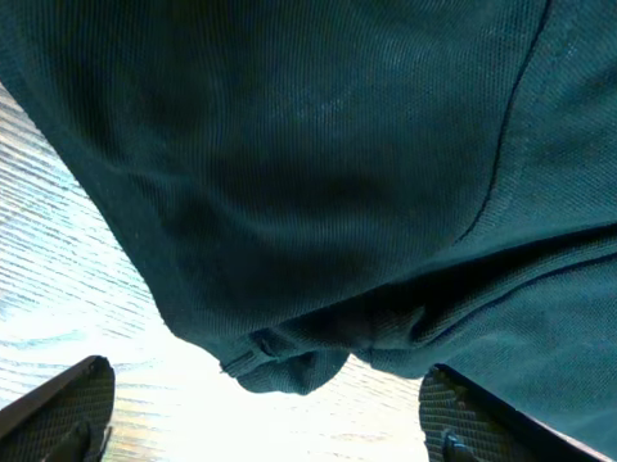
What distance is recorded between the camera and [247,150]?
0.097 m

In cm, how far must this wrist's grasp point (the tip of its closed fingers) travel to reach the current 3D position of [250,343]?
4.1

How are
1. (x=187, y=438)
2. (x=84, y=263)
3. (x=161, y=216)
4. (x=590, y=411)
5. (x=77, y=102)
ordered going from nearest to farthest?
(x=77, y=102) → (x=161, y=216) → (x=84, y=263) → (x=590, y=411) → (x=187, y=438)

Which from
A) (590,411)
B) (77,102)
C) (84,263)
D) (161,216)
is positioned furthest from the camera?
(590,411)

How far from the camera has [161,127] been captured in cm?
9.1

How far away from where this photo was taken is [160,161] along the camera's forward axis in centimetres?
9.6

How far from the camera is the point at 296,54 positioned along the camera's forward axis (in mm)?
88

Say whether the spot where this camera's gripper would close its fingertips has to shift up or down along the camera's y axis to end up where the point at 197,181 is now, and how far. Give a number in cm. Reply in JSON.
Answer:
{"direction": "up", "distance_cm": 4.6}

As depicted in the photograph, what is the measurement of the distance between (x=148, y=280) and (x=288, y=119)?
66mm

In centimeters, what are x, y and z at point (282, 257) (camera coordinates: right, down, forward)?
(-0.7, 0.7, 11.3)

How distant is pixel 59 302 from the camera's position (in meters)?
0.138

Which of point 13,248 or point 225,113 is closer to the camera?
point 225,113

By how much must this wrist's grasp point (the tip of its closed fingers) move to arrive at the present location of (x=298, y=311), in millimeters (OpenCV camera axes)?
(7, -12, 22)

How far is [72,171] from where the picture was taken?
10.6 centimetres

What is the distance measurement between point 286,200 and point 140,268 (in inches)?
2.04

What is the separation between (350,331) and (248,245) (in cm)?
4.1

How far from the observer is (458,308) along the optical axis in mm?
126

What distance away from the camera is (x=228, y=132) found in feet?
0.309

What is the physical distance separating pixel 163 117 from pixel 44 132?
0.034 m

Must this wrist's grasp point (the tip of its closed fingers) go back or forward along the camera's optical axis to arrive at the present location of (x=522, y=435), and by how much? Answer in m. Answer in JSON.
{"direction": "back", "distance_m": 0.030}

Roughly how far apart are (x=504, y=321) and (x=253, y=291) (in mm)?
78

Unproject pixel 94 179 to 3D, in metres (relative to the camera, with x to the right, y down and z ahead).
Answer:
(-0.056, -0.014, 0.105)

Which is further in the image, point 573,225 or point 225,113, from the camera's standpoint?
point 573,225

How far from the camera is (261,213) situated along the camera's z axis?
0.345ft

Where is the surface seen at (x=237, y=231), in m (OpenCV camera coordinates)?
(-0.019, 0.000, 0.110)

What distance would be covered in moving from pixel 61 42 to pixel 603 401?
20.1cm
